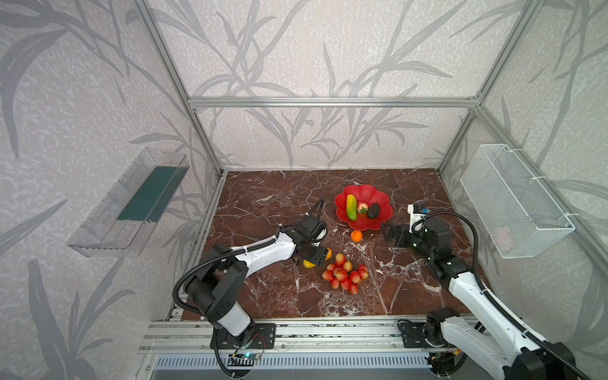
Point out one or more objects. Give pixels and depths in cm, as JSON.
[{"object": "white wire mesh basket", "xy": [516, 223], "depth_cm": 78.8}, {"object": "pink object in basket", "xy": [502, 236], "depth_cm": 75.3}]
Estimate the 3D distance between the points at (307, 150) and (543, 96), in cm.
89.3
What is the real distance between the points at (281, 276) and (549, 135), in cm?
98.5
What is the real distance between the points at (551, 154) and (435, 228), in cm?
44.5
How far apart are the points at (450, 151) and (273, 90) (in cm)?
89.1
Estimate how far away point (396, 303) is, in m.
0.826
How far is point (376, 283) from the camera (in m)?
0.869
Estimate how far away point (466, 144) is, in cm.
108.4
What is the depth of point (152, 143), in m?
0.796
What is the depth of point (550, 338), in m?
0.697
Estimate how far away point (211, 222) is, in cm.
103.9
